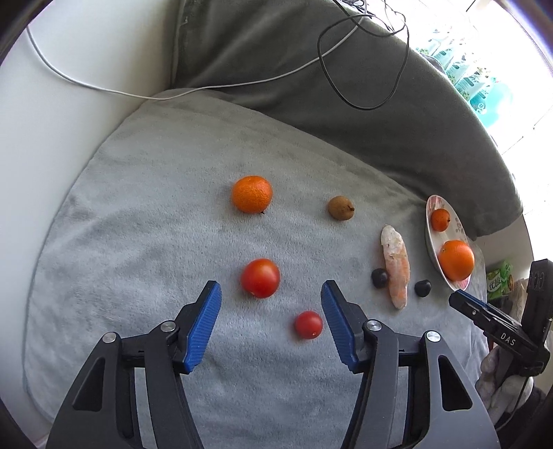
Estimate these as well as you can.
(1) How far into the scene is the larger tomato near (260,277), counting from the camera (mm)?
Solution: The larger tomato near (260,277) sits about 163 millimetres away.
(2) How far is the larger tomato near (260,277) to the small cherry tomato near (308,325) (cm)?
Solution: Looks like 5.9 centimetres.
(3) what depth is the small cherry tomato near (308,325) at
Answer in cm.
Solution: It's about 16.5 centimetres away.
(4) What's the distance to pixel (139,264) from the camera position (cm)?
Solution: Its depth is about 15.2 centimetres.
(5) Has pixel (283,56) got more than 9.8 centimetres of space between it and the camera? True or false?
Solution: true
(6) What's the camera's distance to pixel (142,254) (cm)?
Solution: The camera is 15.6 centimetres from pixel (142,254).
